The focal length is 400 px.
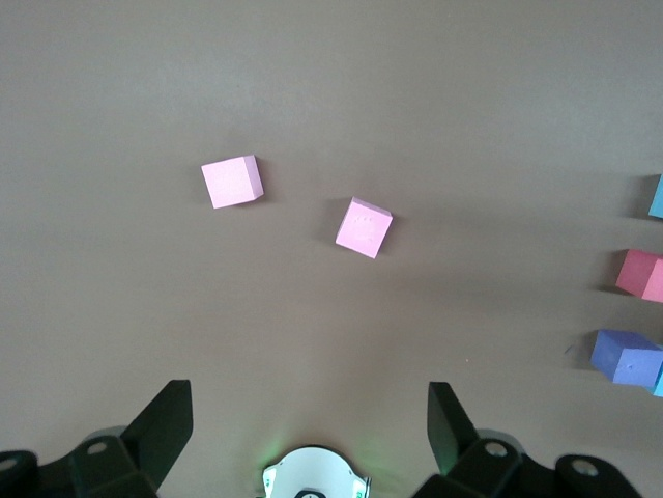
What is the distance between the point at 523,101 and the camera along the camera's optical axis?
554 mm

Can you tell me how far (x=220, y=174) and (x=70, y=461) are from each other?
1.571 ft

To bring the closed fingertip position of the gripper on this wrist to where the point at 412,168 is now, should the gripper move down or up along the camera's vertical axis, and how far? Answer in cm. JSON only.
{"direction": "up", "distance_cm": 18.6}

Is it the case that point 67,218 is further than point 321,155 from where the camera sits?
Yes

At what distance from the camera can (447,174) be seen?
586 mm

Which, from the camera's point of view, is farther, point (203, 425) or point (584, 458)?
point (203, 425)

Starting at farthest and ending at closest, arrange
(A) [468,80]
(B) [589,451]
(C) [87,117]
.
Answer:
(B) [589,451] > (C) [87,117] > (A) [468,80]

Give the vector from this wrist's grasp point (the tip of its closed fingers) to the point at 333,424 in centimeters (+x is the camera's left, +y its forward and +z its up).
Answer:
(-0.7, 54.5, -24.1)

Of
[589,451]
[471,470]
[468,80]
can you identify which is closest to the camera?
[471,470]

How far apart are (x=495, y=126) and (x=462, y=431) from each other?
540 mm

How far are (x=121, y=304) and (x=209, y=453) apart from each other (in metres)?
0.320

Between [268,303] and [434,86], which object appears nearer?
[434,86]

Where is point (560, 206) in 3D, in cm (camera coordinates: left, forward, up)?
(-33.4, 58.9, 6.9)

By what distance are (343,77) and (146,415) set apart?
20.96 inches

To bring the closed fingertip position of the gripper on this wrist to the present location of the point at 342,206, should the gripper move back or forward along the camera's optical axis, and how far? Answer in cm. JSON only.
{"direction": "forward", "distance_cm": 44.3}

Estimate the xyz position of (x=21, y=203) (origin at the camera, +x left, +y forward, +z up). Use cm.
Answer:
(50.2, 63.7, 7.9)

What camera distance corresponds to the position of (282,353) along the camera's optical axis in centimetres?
67.8

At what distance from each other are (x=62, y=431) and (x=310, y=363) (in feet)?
1.623

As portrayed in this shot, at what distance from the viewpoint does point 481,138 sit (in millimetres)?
570

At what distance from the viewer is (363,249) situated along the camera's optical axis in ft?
1.845

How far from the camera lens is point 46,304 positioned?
681mm

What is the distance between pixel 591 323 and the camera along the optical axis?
634mm

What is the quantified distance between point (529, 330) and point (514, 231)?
0.548 feet

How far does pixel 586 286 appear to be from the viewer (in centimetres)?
61.8

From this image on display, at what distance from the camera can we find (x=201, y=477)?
75.4cm

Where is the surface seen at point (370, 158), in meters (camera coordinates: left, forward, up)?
(-0.052, 0.586, 0.139)

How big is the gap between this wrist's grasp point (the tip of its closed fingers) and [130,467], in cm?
8.1
